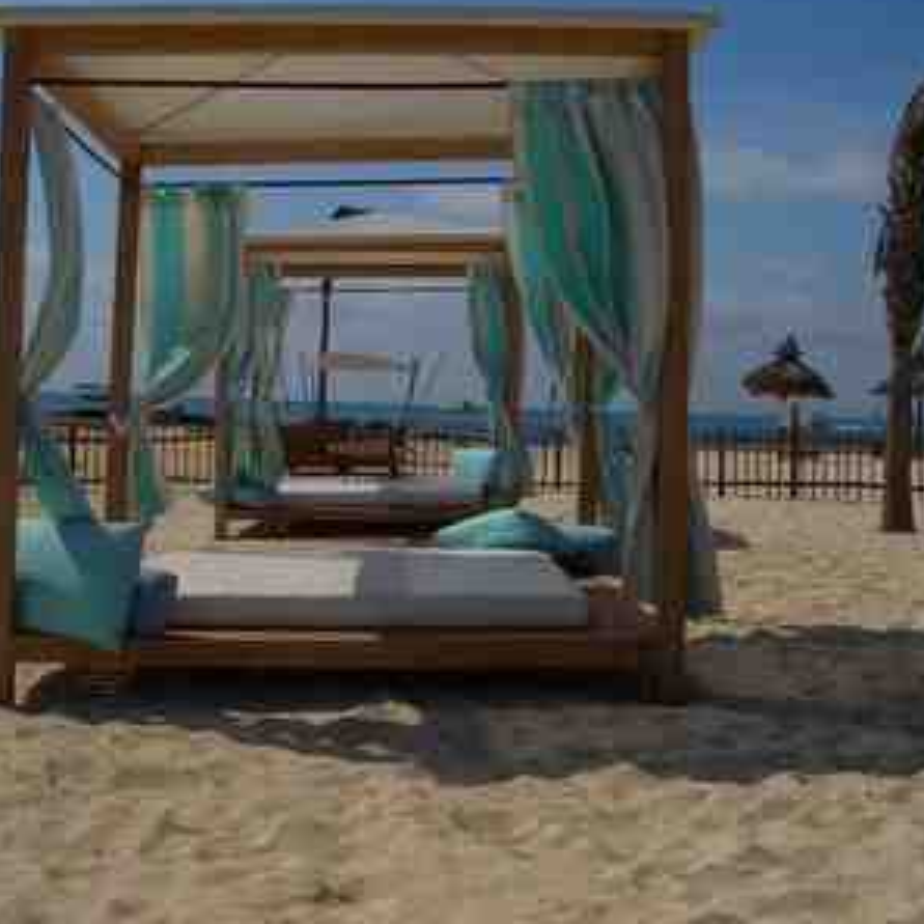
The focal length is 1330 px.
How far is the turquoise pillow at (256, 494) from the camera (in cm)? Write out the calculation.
Edge pixels: (229, 492), (277, 496)
True span ≈ 35.4 cm
Apparent span = √((277 − 229)² + (496 − 492)²) = 48 px
Depth = focal length × true span / apparent span = 1330 × 35.4 / 48 = 980.9 cm
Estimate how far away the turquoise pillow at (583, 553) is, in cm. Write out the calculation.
Edge pixels: (556, 558), (619, 558)
True span ≈ 30.9 cm
Apparent span = 619 − 556 = 63 px
Depth = focal length × true span / apparent span = 1330 × 30.9 / 63 = 652.3 cm
